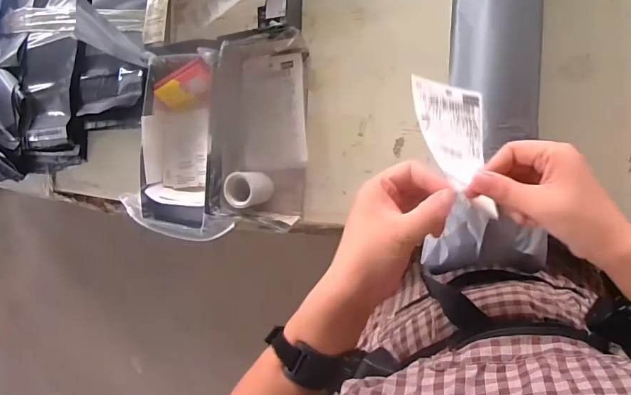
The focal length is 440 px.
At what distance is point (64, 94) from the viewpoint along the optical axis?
64.4 centimetres

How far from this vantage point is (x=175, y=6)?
56.6cm

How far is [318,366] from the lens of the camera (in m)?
0.333

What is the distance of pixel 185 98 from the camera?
21.84 inches

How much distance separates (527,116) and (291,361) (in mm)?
332

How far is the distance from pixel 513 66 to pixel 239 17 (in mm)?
358

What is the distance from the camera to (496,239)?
404 millimetres

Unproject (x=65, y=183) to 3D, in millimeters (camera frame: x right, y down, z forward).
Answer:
(-459, -5, 697)

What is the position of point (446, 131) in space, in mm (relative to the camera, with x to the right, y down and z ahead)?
(116, -58, 372)

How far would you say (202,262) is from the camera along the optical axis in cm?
160.8

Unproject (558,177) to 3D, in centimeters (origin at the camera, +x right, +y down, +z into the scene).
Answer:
(17.2, -1.1, 27.7)

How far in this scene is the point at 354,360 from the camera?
0.347 m

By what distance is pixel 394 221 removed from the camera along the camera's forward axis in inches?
12.31

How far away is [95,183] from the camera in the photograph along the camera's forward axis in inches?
26.65
